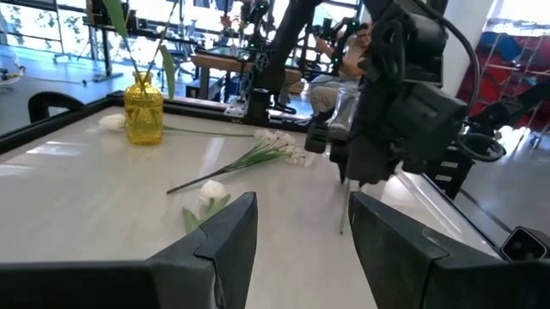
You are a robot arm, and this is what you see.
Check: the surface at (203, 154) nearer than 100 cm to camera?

yes

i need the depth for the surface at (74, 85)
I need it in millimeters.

3350 mm

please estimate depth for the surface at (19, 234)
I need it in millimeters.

279 mm

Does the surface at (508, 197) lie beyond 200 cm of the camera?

yes

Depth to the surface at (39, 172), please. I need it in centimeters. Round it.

38 cm

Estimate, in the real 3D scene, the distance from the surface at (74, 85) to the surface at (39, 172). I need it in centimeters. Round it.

377 cm

